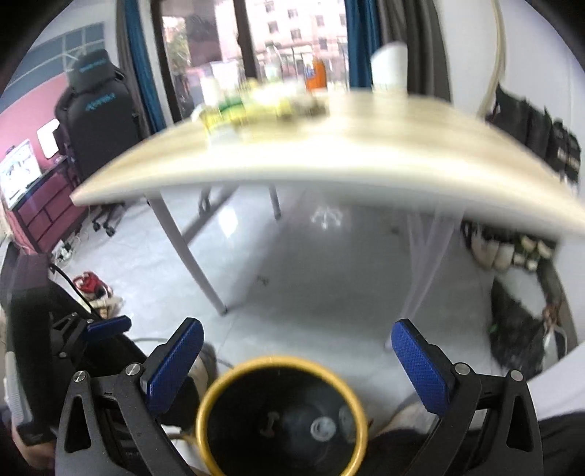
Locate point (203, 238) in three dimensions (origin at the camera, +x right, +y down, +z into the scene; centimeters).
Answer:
(-42.5, -7.2, 93.6)

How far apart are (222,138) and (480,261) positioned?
2.873 feet

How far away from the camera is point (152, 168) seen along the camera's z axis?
190 millimetres

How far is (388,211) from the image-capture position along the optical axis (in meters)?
0.918

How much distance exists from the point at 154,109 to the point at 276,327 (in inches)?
85.56

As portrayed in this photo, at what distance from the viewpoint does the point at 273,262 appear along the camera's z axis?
0.778 metres

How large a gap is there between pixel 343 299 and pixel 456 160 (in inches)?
21.84

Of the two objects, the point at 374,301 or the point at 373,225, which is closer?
the point at 374,301

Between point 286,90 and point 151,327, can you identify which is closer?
point 286,90

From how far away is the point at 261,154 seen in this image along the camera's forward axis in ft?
0.481

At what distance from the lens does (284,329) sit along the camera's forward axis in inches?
23.36

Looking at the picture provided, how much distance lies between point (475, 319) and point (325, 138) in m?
0.677

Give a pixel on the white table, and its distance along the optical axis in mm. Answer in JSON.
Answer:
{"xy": [366, 154], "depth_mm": 128}

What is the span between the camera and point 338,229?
868 millimetres

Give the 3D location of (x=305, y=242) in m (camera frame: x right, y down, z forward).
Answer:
(0.024, -0.045, 0.834)

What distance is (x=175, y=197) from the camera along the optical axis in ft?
4.330

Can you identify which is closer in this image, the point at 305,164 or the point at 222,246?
the point at 305,164

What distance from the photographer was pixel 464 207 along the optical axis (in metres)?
0.107

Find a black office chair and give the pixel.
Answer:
(99, 110)
